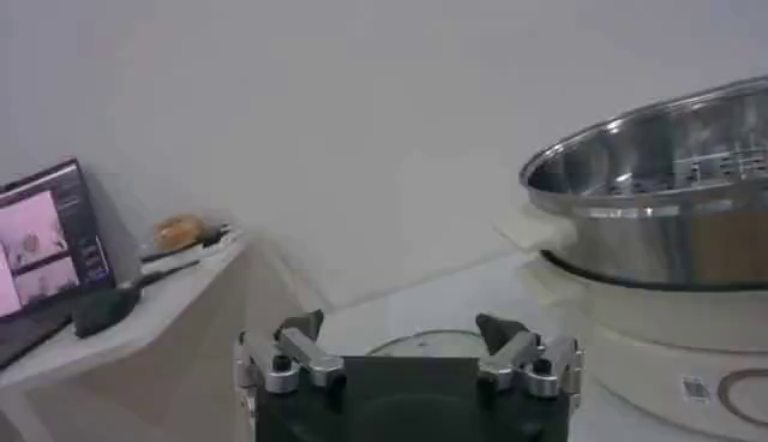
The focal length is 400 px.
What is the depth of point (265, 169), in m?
0.729
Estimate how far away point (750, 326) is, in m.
0.263
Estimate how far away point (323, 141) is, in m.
0.707
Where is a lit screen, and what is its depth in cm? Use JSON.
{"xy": [42, 248], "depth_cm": 74.5}
